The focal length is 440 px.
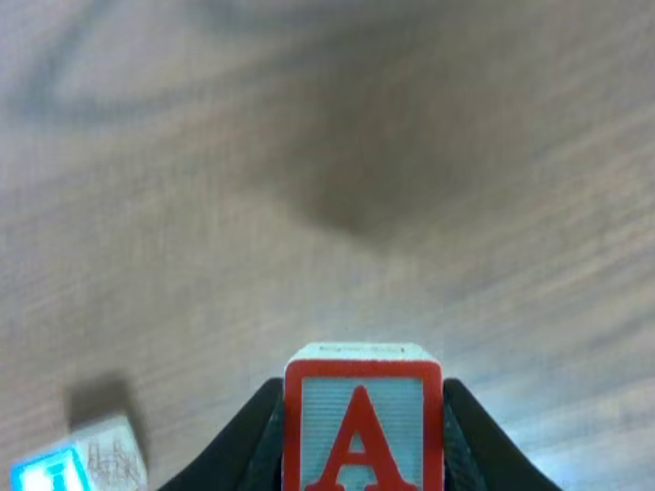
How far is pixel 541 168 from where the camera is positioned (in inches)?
6.62

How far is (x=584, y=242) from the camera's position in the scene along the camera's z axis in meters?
0.166

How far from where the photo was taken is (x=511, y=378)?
171 mm

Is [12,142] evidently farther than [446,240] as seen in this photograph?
Yes

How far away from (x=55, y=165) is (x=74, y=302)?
60 mm

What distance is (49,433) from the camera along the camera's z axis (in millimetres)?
203

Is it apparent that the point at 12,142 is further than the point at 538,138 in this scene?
Yes

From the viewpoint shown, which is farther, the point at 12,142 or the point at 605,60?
the point at 12,142

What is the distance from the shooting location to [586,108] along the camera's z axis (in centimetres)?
16.5

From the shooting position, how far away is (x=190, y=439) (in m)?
0.193

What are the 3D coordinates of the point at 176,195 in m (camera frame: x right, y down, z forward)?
(-0.064, -0.021, 0.192)

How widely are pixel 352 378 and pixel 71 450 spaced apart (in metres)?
0.139

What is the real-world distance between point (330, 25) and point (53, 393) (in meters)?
0.199

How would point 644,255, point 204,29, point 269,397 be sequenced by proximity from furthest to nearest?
point 204,29, point 644,255, point 269,397

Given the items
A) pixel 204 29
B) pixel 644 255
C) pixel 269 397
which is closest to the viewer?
pixel 269 397

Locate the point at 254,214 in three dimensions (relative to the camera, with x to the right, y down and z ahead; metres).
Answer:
(-0.030, -0.013, 0.187)

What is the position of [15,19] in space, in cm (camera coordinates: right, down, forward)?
(-13.7, -9.9, 20.3)

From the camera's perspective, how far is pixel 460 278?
17.4 centimetres

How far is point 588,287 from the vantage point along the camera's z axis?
16.6 cm

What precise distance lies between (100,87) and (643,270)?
0.775 feet

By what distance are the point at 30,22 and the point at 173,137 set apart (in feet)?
0.275

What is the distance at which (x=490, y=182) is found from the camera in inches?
6.74

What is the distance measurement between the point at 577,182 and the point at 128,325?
0.195m
